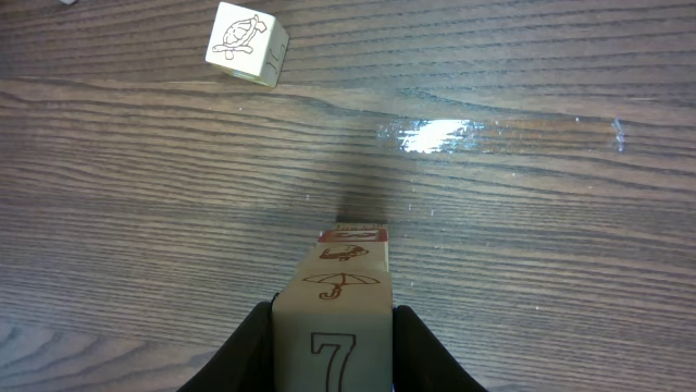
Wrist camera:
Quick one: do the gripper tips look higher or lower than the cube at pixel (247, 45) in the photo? lower
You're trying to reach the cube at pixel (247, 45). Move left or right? left
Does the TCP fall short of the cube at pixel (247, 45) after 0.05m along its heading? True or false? true
